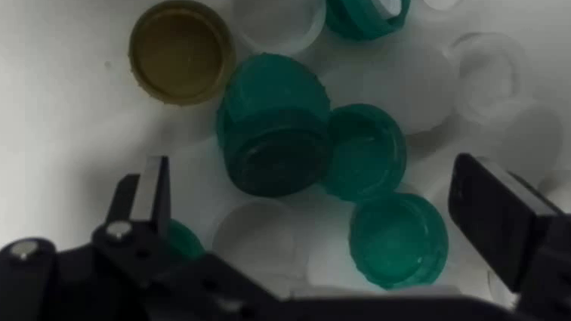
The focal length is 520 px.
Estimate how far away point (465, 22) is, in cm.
23.7
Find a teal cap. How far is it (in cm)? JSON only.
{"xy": [397, 229], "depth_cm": 21.7}
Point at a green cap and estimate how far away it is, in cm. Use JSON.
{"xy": [354, 20], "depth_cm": 20.1}
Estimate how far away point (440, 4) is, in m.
0.235
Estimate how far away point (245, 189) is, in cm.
19.3
